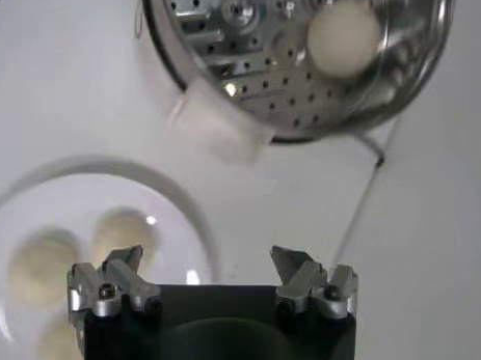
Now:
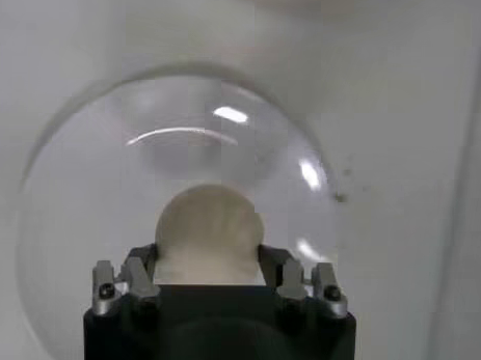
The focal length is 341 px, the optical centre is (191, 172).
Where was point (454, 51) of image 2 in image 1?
[349, 189]
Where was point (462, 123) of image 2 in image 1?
[347, 244]
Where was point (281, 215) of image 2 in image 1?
hidden
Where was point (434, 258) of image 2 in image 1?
hidden
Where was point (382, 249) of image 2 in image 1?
hidden
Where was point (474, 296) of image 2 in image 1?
out of view
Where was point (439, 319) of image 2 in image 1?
out of view
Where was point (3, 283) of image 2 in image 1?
out of view
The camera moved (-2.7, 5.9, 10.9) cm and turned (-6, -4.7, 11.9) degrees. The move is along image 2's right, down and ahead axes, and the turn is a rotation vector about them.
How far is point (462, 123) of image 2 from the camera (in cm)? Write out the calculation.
In image 1: (347, 244)
Lens distortion: small
Corrected for the turn = (347, 244) rotated by (6, 4.7, -11.9) degrees = (388, 172)
Disparity in x = 388 − 462 = -74 px
Pixels from centre = 388 − 191 = 197 px
Depth = (focal length × move right − pixels from centre × move ahead) / disparity = (341 × (-2.7) − 197 × 10.9) / (-74) = (-920.7 − 2147.3) / (-74) = -3068 / (-74) = 41.5 cm
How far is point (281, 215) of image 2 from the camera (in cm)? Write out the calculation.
In image 1: hidden, so can't triangulate
Estimated depth ≈ 36.2 cm
